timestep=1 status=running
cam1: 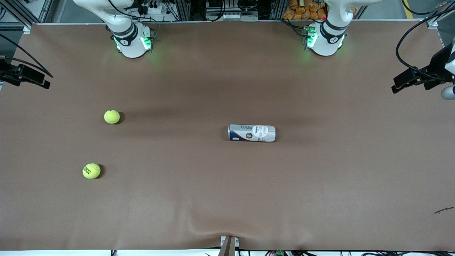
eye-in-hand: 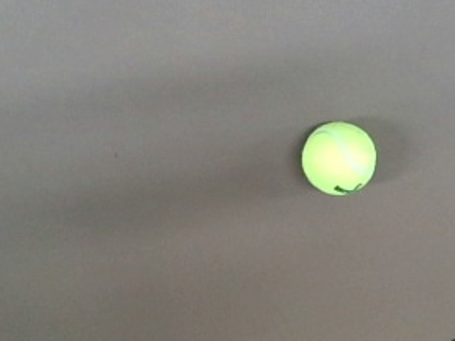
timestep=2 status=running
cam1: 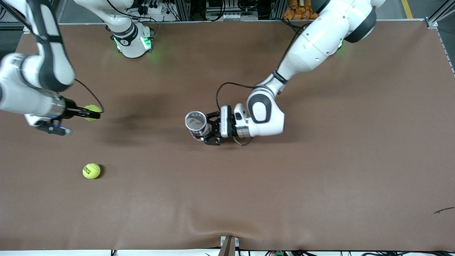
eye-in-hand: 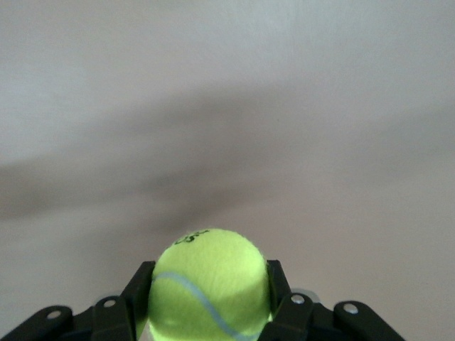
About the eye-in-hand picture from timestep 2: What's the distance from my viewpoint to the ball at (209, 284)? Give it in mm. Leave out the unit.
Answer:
125
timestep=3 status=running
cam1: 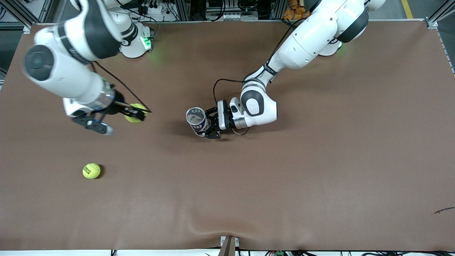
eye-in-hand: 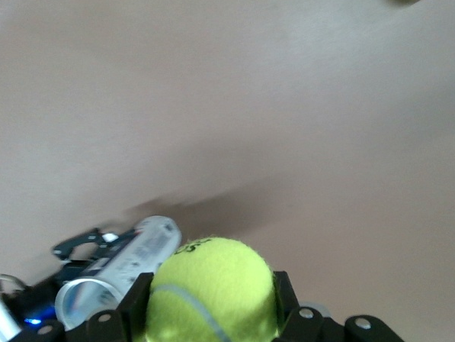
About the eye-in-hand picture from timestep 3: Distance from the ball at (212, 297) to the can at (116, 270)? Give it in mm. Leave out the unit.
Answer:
251
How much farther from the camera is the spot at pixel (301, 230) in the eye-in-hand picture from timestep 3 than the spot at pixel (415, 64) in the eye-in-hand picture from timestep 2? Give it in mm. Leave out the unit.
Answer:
206
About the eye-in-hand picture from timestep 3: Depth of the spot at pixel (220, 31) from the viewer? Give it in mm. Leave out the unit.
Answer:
419
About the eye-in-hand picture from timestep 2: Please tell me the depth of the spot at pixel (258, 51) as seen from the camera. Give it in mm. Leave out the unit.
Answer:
280
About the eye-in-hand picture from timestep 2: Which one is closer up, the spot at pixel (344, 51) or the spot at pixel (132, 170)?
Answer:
spot at pixel (344, 51)
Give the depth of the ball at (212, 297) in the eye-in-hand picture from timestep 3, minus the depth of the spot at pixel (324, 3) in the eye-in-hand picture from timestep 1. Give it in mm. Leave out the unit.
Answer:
-446
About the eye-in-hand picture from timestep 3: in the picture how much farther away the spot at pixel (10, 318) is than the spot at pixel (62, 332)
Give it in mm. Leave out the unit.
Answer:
222
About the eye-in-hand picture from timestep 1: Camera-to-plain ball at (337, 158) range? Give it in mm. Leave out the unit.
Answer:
555
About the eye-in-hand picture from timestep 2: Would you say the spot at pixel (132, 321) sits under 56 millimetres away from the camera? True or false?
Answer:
false
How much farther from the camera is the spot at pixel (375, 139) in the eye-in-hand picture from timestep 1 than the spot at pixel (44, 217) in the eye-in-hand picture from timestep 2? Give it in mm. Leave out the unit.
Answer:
229
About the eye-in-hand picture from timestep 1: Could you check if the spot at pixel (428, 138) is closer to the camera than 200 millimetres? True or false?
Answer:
false
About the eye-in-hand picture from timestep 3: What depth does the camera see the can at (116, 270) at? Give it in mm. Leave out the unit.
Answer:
336
